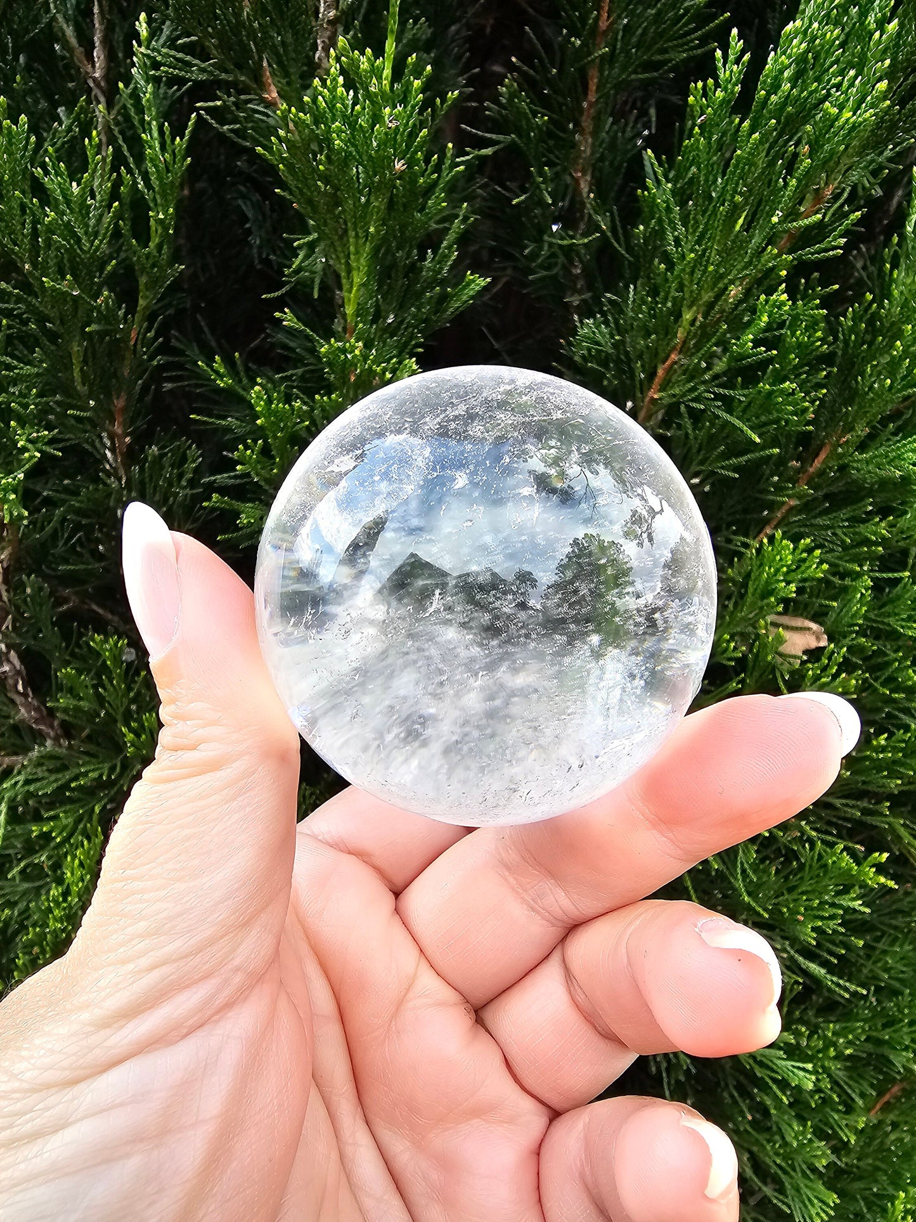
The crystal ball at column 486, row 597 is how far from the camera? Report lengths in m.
About 0.162 metres.
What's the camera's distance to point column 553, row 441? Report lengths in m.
I'd say 0.169 metres.
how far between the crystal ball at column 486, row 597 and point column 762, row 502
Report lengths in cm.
Somewhere around 8.7 centimetres.
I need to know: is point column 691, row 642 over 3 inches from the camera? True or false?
True
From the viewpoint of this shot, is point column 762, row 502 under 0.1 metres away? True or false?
False
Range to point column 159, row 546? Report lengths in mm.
Around 179 millimetres.
